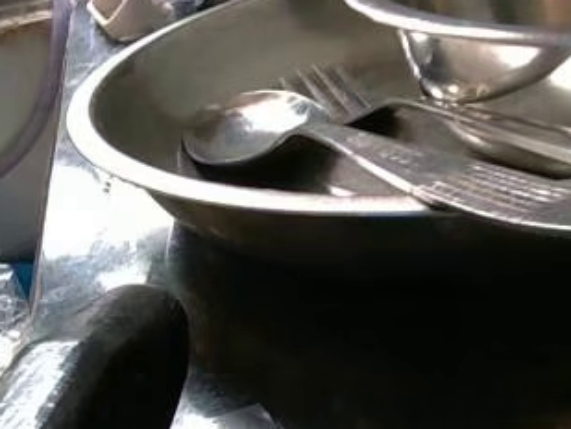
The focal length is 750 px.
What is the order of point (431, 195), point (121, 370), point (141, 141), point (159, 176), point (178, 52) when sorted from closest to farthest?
point (121, 370)
point (431, 195)
point (159, 176)
point (141, 141)
point (178, 52)

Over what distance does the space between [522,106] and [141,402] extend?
11.1 cm

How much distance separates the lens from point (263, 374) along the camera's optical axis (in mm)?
131

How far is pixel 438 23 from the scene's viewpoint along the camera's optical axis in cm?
15.1

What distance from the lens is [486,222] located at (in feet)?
0.36

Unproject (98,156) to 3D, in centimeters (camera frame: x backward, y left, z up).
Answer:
(-15.2, 3.8, 1.2)

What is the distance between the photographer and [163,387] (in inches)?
3.45

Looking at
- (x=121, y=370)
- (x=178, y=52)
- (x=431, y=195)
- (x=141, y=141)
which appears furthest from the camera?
(x=178, y=52)

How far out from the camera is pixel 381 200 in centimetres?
11.5

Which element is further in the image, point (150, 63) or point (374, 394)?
point (150, 63)

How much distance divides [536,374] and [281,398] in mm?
43

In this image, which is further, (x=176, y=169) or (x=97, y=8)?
(x=97, y=8)

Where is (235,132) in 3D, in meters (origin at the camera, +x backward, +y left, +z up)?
(-0.196, 0.013, 0.021)

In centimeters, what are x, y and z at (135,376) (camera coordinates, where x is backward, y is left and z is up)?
(-7.7, 1.6, -1.7)

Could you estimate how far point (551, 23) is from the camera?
0.20 metres

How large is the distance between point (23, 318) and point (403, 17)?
0.336ft

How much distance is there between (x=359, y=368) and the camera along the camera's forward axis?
0.13m

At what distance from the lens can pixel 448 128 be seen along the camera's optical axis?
0.17 meters

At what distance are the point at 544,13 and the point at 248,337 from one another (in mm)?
126

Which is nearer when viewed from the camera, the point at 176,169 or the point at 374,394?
the point at 374,394

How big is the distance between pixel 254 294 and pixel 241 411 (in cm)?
3.7

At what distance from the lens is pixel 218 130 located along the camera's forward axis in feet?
0.65
